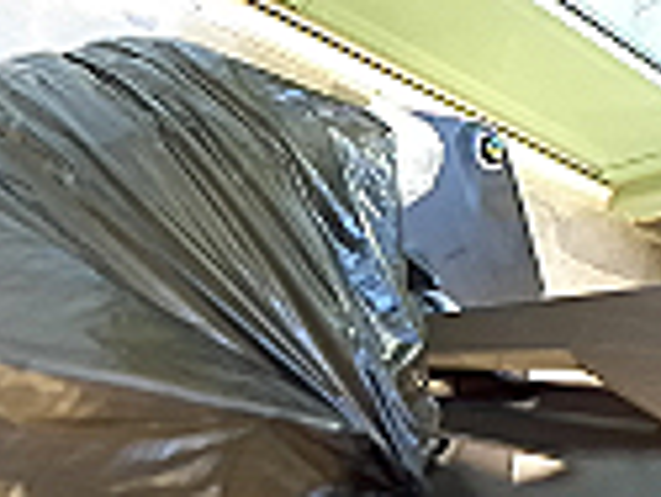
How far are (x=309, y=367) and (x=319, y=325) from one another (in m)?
0.012

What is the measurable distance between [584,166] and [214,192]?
134.5 cm

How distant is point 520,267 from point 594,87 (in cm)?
60.4

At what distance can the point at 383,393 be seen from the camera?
134 mm

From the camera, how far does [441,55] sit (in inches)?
38.98

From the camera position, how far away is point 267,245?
5.47 inches

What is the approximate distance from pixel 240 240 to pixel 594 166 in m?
1.382

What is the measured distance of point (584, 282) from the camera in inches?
46.88

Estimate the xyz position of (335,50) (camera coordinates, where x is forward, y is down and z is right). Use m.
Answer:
(0.903, -0.373, 0.009)

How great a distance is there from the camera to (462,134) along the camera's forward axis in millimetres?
664

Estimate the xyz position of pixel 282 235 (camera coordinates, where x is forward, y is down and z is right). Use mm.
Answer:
(143, -4, -14)

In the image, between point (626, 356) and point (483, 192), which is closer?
point (626, 356)

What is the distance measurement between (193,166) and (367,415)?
0.091m

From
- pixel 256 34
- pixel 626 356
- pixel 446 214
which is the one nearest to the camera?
pixel 626 356

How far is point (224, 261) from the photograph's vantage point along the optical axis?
0.133 metres

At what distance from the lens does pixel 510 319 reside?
0.200 metres

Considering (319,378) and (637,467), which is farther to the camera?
(637,467)

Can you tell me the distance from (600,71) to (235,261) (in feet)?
3.580

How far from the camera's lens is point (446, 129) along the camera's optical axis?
0.654 meters

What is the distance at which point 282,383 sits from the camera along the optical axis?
12.5 centimetres

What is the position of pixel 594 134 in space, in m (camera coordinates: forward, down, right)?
(1.191, -0.273, 0.632)

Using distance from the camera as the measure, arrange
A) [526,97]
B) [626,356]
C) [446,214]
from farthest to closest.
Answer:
[526,97], [446,214], [626,356]

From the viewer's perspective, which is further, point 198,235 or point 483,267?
point 483,267
